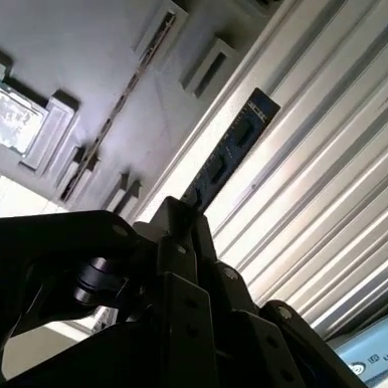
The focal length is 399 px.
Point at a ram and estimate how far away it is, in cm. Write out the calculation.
Pixel: (231, 151)
Edges: (193, 206), (267, 98)
Size in the image = sqrt((267 - 193)^2 + (206 - 98)^2) = 131 px
True size: about 4.6 cm
Depth = focal length * true size / size in the image = 399 * 4.6 / 131 = 14.0 cm
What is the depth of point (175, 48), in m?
0.246
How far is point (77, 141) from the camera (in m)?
0.275
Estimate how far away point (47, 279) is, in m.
0.095
